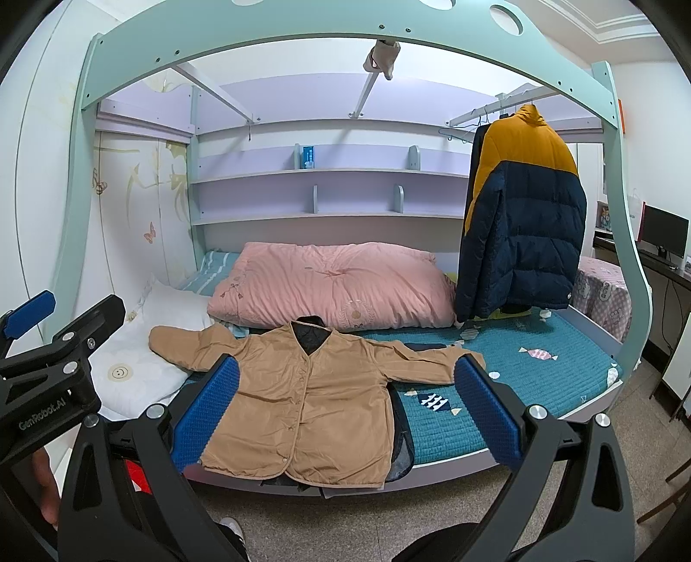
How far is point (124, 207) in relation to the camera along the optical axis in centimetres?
75.4

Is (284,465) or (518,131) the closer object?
(284,465)

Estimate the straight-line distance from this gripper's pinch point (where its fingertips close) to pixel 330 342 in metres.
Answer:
0.766

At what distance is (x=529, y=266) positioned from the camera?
83.3 centimetres

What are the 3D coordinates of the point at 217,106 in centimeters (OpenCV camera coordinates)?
(-74.9, -102.0, 116.0)

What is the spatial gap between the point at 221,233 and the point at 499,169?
4.801 feet

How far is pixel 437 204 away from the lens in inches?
56.74

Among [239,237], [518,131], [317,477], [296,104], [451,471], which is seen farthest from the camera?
[239,237]

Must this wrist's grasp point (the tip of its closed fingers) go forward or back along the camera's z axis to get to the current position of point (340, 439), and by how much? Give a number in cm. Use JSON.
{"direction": "forward", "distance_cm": 38.3}

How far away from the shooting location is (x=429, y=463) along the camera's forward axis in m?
0.501

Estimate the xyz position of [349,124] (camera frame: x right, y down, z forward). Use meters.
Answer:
(0.015, -0.889, 1.318)

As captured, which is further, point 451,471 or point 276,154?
point 276,154

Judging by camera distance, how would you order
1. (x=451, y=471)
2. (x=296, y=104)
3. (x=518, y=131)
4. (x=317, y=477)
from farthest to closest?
(x=296, y=104) → (x=518, y=131) → (x=451, y=471) → (x=317, y=477)

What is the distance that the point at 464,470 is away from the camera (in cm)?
52.0

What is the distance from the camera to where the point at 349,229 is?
1.465 m

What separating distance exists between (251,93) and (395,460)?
174.2 centimetres

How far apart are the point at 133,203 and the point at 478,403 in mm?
1248

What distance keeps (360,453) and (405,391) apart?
0.902 feet

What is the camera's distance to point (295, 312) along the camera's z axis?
95.0 centimetres

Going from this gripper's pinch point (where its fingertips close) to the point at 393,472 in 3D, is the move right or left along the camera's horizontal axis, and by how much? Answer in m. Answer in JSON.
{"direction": "right", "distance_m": 0.106}

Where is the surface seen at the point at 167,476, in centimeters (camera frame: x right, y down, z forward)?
(-4.7, 5.1, 4.3)

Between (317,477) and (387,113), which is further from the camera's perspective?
(387,113)

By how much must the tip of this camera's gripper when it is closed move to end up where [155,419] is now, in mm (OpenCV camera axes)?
(-64, 9, -67)

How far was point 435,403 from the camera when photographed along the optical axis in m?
0.653

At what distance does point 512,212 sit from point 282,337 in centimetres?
89.6

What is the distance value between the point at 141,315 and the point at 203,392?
1083 millimetres

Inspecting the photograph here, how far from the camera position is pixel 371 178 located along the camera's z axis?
4.536 ft
